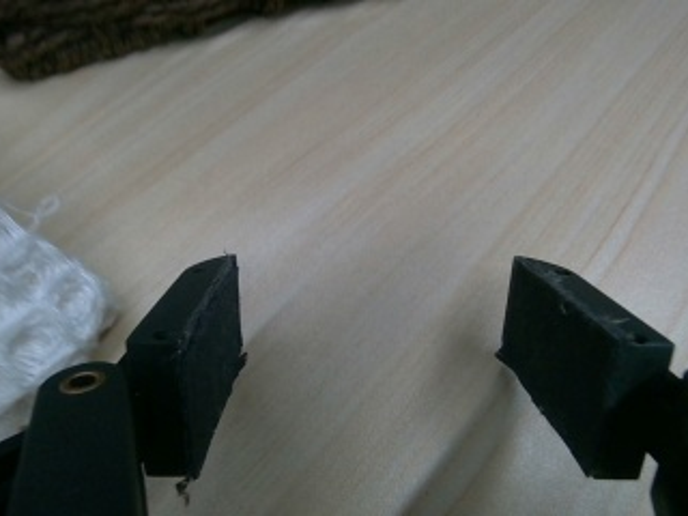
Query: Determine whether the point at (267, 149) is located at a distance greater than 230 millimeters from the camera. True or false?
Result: false
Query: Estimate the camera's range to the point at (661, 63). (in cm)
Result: around 16.0 centimeters
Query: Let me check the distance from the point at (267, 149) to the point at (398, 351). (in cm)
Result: around 7.1 centimeters
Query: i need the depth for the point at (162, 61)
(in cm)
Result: around 15.5 centimeters
